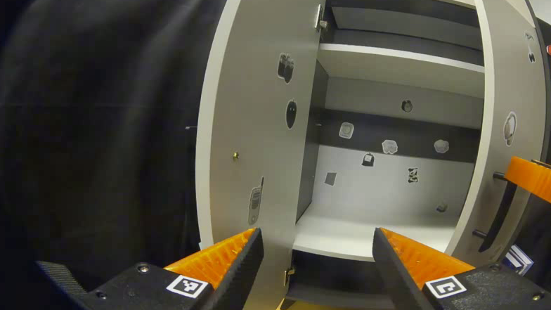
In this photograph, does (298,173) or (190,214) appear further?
(190,214)

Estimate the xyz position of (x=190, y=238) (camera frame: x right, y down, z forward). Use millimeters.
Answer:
(-328, 354, 749)

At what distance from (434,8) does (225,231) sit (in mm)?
572

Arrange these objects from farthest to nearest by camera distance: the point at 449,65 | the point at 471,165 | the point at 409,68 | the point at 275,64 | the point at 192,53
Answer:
the point at 192,53
the point at 471,165
the point at 409,68
the point at 449,65
the point at 275,64

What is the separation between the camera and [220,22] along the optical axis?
0.465ft

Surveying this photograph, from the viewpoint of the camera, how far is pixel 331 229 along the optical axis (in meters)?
0.507

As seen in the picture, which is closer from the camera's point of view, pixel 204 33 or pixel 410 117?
pixel 410 117

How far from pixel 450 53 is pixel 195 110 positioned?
0.818m

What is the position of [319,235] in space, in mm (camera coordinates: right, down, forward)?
(92, 209, 476)

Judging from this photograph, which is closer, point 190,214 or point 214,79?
point 214,79

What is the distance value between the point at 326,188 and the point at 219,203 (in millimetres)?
526

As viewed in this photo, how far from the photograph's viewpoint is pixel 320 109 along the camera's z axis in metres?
0.558

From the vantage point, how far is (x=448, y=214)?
0.518 m

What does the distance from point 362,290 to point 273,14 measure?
68.2 centimetres

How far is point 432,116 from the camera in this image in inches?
19.74

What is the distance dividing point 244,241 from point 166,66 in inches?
23.53

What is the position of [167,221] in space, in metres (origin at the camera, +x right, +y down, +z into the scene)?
(-0.356, 0.244, 0.641)

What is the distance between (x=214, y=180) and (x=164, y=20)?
613 millimetres

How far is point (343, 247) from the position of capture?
0.423m

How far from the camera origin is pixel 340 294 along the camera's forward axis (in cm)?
46.4

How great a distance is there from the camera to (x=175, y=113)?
24.04 inches

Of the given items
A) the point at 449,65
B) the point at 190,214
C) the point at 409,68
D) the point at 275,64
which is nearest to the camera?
the point at 275,64

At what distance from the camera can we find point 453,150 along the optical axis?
0.489 meters
